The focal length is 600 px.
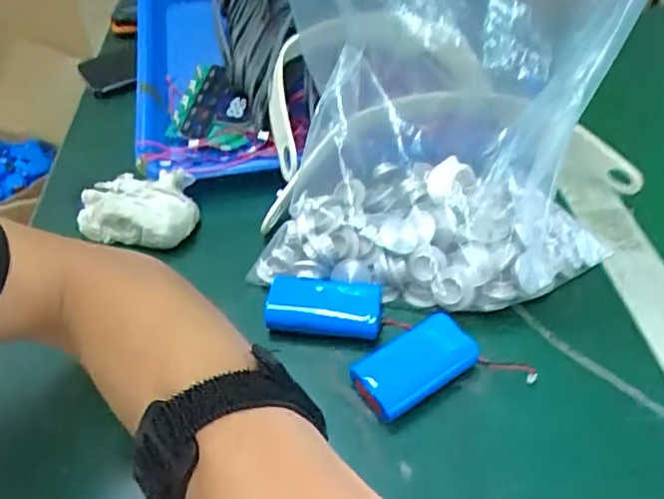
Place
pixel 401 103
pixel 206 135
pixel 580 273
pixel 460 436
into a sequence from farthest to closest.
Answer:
pixel 206 135 > pixel 401 103 > pixel 580 273 > pixel 460 436

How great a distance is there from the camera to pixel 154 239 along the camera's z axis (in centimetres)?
40.3

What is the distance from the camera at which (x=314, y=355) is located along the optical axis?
350mm

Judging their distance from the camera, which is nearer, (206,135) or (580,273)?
(580,273)

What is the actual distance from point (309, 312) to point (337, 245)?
53 mm

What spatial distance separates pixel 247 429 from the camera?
18.9 cm

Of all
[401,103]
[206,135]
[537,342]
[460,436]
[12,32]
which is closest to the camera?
[460,436]

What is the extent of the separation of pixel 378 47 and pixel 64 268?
9.36 inches

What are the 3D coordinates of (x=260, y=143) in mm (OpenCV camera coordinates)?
(-55, -81, 460)

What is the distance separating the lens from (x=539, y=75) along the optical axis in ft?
1.07

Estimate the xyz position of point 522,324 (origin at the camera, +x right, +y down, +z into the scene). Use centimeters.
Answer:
(11.4, 4.5, 35.8)

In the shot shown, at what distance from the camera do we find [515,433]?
317 mm

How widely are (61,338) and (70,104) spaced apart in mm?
885

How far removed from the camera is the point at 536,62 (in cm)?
32.1

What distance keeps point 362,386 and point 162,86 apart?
0.33 m

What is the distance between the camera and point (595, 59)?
11.56 inches

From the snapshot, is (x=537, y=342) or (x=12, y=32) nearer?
(x=537, y=342)

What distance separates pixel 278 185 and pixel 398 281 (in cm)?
12.4

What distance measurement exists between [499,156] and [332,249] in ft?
0.37

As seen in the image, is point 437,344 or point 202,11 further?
point 202,11

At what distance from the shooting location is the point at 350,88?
38.9cm

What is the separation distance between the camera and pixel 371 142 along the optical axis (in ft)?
1.52

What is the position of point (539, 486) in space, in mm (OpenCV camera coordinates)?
(104, 118, 300)
